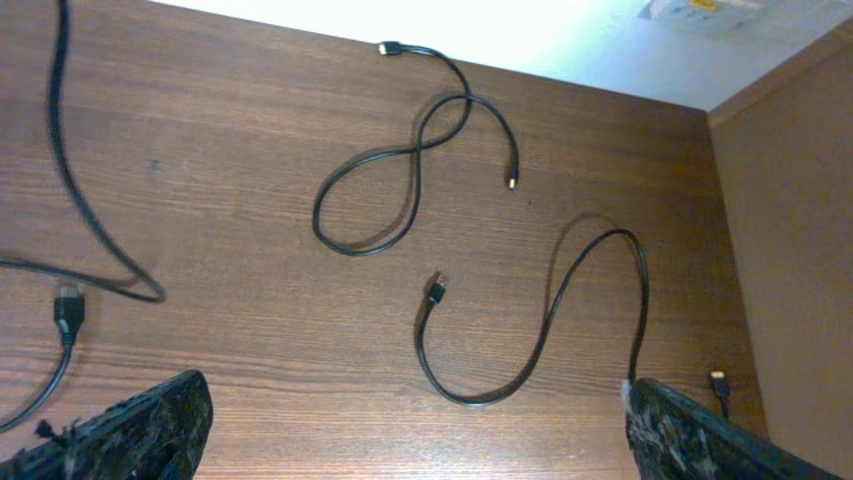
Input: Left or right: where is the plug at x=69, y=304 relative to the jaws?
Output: Left.
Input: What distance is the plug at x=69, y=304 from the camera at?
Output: Around 38.2 cm.
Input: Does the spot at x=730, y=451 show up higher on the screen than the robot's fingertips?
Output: No.
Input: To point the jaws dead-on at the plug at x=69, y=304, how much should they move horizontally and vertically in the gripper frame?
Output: Left by 31.7 cm and down by 14.1 cm.
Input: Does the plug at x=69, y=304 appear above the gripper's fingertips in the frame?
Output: Yes.
